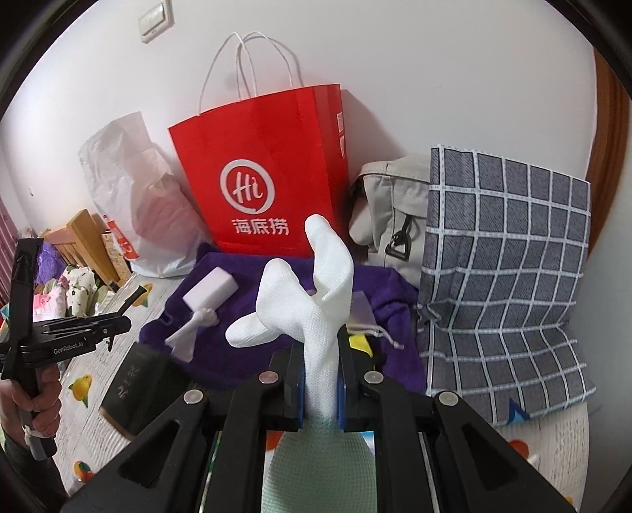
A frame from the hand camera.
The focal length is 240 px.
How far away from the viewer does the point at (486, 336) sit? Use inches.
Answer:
9.8
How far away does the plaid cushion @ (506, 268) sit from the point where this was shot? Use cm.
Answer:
21.7
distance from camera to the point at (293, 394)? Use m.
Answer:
0.071
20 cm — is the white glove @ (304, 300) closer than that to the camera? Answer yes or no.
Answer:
yes
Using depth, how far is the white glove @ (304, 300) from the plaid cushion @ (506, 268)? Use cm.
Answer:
24.3
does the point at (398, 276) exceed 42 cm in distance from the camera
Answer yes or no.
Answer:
no
